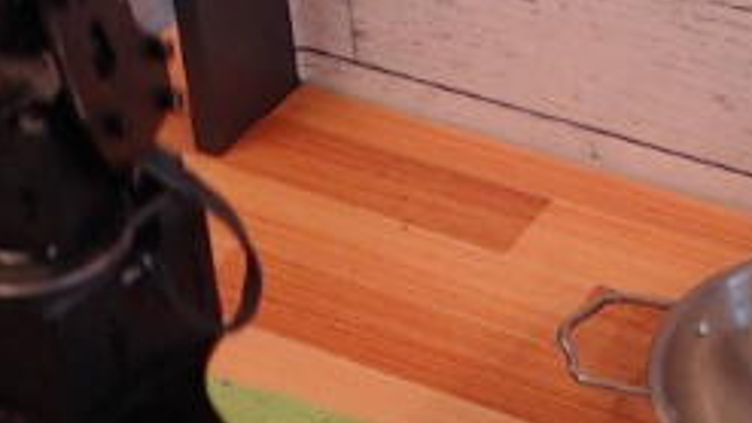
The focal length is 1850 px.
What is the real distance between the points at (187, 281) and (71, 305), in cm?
3.5
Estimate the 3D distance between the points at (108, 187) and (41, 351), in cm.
3.6
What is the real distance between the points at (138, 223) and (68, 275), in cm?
2.4
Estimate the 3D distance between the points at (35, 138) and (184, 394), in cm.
7.6
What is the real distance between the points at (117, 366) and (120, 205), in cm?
3.7
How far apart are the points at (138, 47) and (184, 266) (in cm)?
5.3
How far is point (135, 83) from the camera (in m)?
0.36
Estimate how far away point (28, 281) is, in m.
0.36
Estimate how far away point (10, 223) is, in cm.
35.7
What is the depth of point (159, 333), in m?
0.40
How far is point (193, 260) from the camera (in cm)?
39.9
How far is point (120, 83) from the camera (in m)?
0.35
